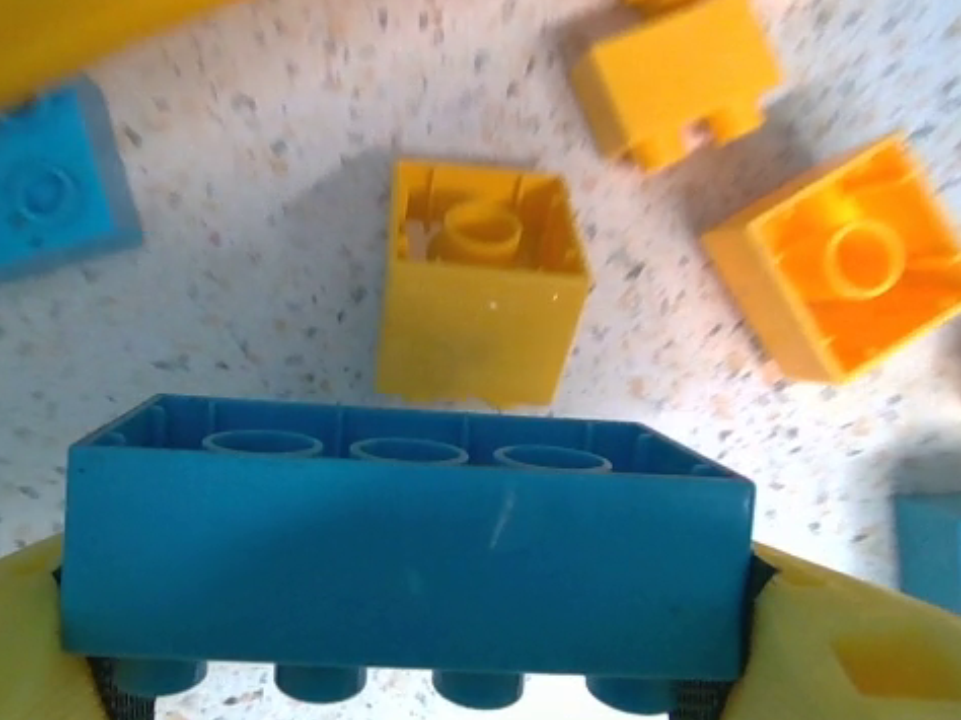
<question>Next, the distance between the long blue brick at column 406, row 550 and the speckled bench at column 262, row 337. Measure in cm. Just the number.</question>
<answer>8.4</answer>
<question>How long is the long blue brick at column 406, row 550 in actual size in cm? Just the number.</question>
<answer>6.3</answer>
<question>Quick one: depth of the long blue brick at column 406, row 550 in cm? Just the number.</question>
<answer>7.1</answer>
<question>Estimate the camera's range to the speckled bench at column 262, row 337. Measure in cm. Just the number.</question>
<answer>14.9</answer>
